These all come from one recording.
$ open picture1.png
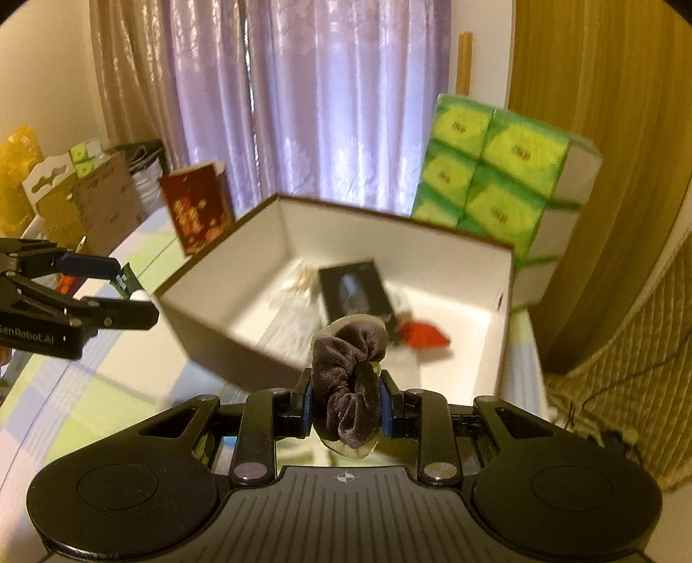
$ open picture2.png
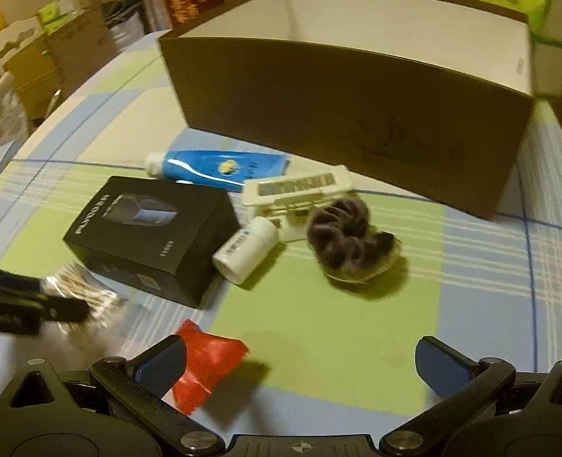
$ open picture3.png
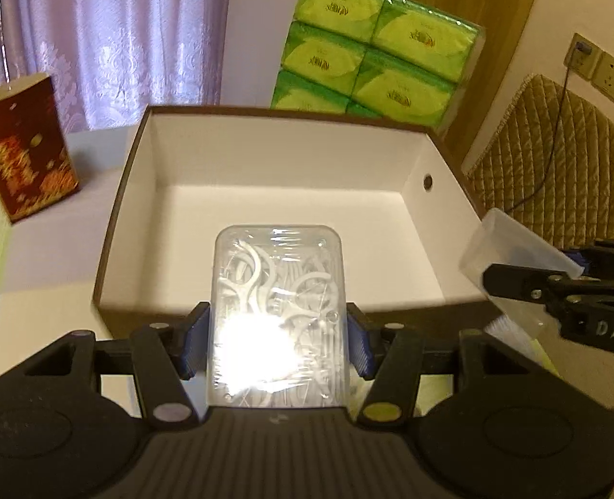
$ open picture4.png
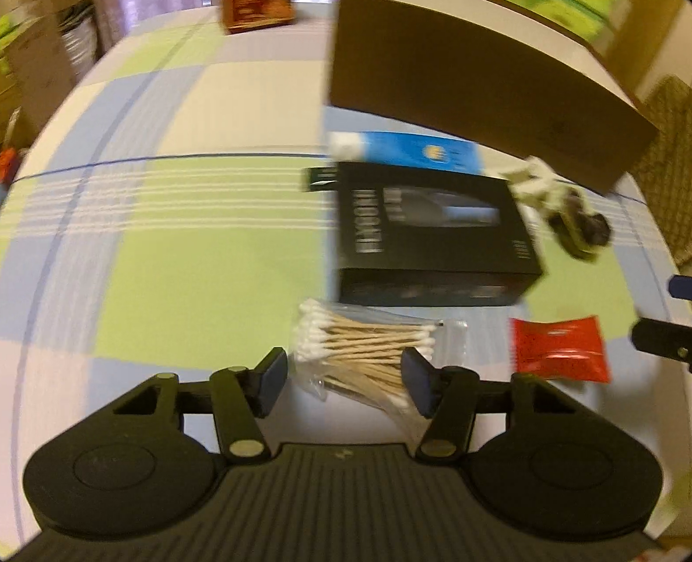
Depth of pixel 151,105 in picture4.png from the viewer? 0.266 m.
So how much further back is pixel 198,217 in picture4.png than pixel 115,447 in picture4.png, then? 0.163 m.
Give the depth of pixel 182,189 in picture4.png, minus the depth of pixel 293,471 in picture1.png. 0.166 m.
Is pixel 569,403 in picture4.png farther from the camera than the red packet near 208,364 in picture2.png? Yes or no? No.
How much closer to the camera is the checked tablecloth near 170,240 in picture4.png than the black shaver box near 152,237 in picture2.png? 0.032 m.
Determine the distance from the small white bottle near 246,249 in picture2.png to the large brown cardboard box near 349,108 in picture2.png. 0.131 m.
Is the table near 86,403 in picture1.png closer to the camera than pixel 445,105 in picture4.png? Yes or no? No.
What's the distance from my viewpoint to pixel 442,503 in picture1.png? 0.048 m.
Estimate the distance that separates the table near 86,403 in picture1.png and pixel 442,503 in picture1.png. 0.477 m.
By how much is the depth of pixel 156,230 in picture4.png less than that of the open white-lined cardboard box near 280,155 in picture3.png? 0.216 m.
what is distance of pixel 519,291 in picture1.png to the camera 0.397 m.
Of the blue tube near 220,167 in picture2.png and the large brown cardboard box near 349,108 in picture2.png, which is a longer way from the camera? The blue tube.
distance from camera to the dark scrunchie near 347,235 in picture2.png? 0.233 m.
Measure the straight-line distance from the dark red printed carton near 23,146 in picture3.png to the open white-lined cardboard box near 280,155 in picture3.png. 0.298 m.
